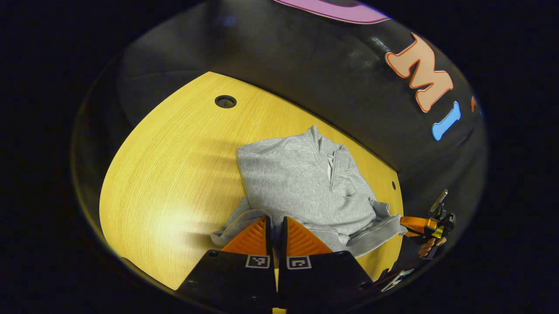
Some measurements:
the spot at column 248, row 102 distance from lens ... 33.0 cm
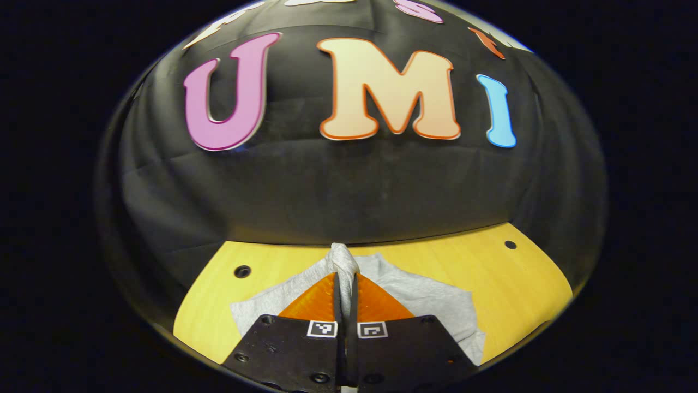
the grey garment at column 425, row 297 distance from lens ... 29.1 cm
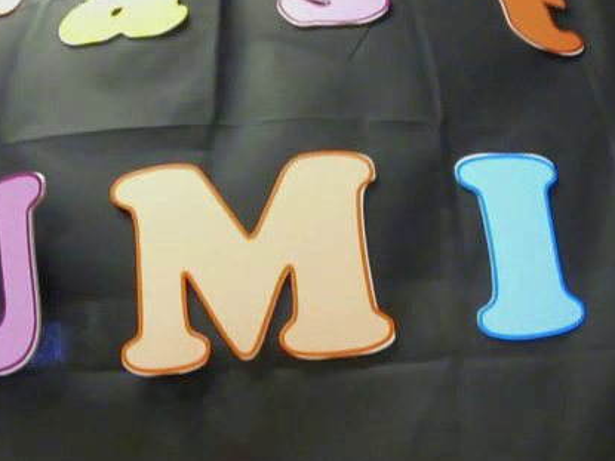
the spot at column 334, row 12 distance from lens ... 79.2 cm
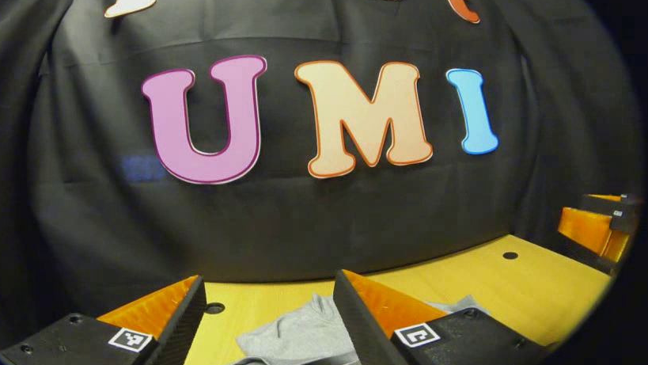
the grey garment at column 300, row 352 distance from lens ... 35.5 cm
